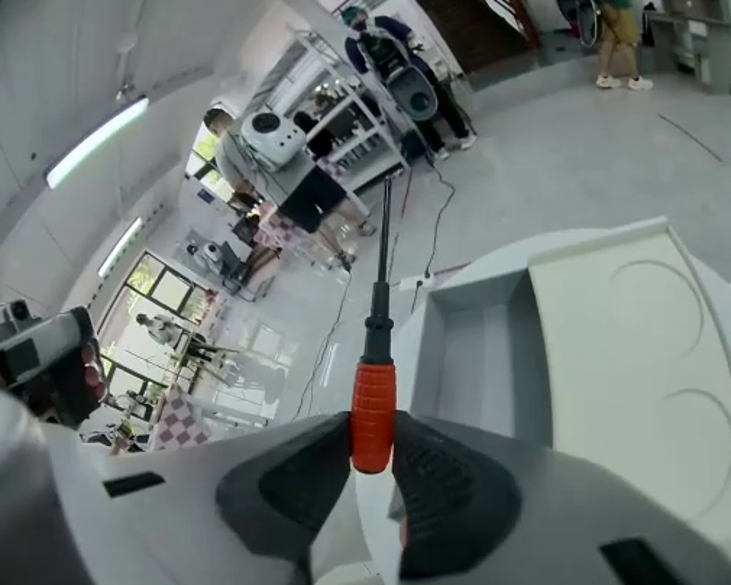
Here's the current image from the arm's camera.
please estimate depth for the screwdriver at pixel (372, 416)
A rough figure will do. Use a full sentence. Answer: The distance between the lens and the screwdriver at pixel (372, 416) is 0.1 meters.
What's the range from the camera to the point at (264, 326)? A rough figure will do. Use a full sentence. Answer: The point at (264, 326) appears at a camera distance of 2.5 meters.
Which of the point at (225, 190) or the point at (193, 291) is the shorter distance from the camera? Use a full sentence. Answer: Of the point at (225, 190) and the point at (193, 291), the one in front from the camera's view is the point at (193, 291).
